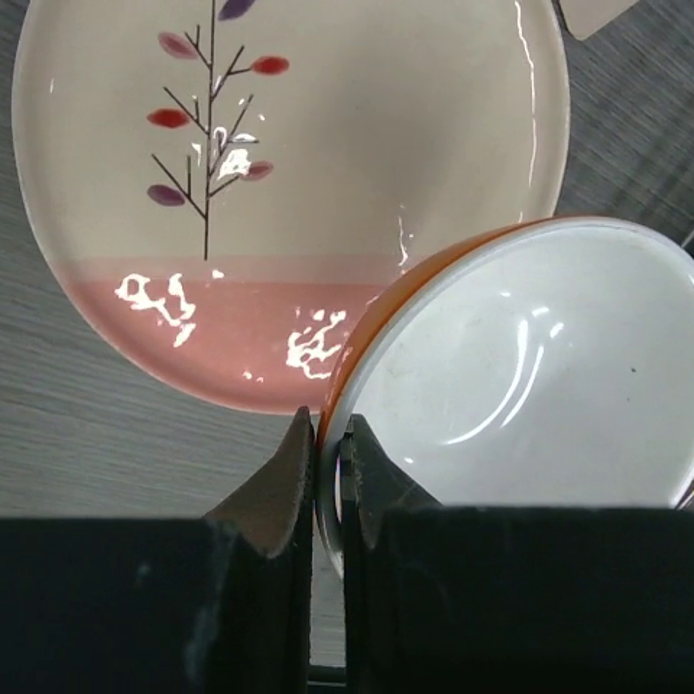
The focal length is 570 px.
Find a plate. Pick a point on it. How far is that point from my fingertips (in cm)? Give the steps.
Where the fingertips would meet: pixel (332, 419), depth ≈ 14.9 cm
Plate: pixel (236, 165), depth ≈ 21.1 cm
Ahead = object depth - fingertip depth = 21.1 - 14.9 = 6.2 cm
Right of the fingertips ≈ -3.7 cm
Down from the fingertips ≈ -8.7 cm
Straight-line distance = √(ahead² + right² + down²) = √(6.2² + (-3.7)² + (-8.7)²) = 11.3 cm
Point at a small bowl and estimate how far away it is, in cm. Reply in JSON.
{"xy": [541, 367], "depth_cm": 18.5}
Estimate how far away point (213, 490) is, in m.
0.271
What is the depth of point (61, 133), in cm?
19.0
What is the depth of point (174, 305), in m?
0.223
